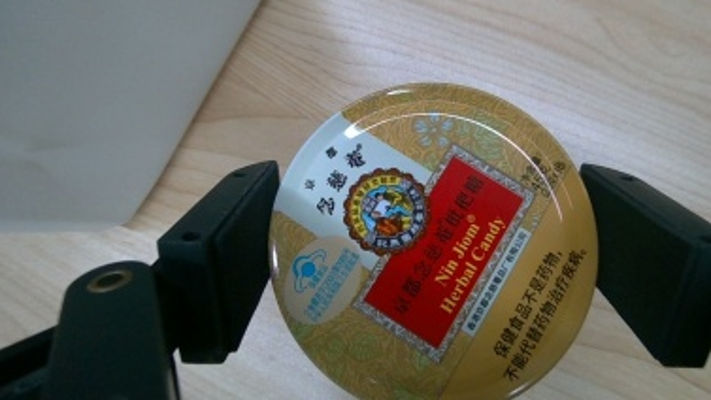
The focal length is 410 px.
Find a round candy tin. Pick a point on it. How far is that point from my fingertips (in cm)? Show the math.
Where the fingertips would meet: at (425, 197), depth ≈ 11.2 cm
Round candy tin: at (434, 234), depth ≈ 7.6 cm
Ahead = object depth - fingertip depth = 7.6 - 11.2 = -3.6 cm
Right of the fingertips ≈ -0.1 cm
Down from the fingertips ≈ 0.5 cm
Straight-line distance = √(ahead² + right² + down²) = √((-3.6)² + (-0.1)² + 0.5²) = 3.6 cm
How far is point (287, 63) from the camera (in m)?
0.183
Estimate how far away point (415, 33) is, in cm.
18.3
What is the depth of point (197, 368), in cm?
16.5
